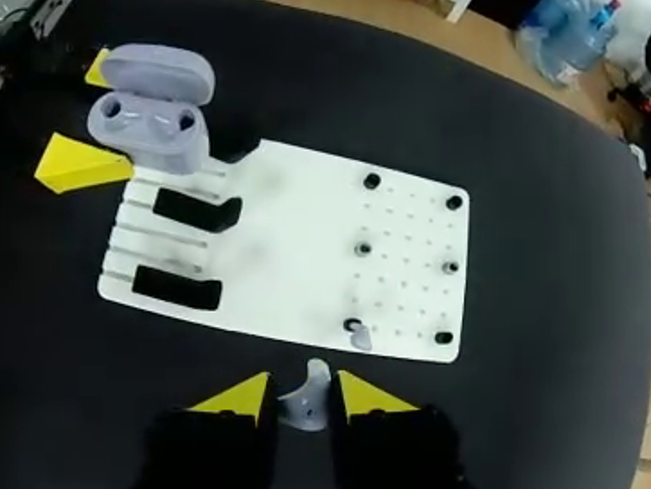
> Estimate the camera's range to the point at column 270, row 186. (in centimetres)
30.3
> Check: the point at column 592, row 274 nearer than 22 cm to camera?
No
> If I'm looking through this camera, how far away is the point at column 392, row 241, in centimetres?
31.4
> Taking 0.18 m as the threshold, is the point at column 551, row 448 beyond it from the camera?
Yes
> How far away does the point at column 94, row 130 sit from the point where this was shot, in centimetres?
12.3
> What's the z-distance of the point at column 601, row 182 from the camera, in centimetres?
40.8
